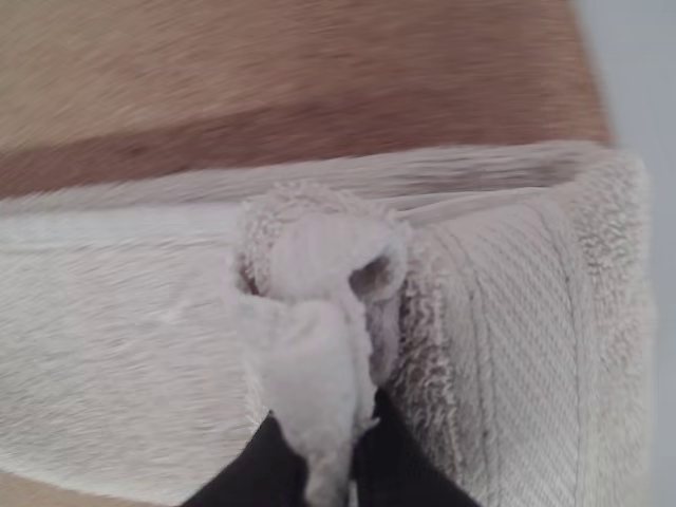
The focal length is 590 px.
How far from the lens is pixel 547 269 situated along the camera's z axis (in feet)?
0.366

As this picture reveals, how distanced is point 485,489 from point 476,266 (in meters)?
0.050

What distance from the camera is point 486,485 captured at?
0.385ft

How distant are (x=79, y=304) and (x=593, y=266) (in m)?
0.120

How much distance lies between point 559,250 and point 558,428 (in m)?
0.040

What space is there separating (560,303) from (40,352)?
0.424 feet

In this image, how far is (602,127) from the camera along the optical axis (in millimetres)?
136

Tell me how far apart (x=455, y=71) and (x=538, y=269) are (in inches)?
2.21

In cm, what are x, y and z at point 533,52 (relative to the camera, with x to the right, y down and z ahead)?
(4.9, -5.5, 13.4)

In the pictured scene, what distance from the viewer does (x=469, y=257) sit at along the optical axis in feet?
0.364

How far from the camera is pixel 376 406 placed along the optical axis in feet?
0.272

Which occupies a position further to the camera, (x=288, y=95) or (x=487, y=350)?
(x=288, y=95)

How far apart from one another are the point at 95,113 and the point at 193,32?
36 mm

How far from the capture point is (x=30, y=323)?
134 mm

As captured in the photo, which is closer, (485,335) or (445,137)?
(485,335)

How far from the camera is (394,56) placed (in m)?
0.136

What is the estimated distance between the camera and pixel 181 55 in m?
0.140

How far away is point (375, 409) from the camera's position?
0.081m

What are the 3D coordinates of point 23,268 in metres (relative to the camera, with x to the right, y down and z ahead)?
(-0.085, 0.001, 0.132)

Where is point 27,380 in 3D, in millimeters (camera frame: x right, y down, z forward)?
(-91, 33, 140)

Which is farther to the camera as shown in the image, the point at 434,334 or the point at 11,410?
the point at 11,410
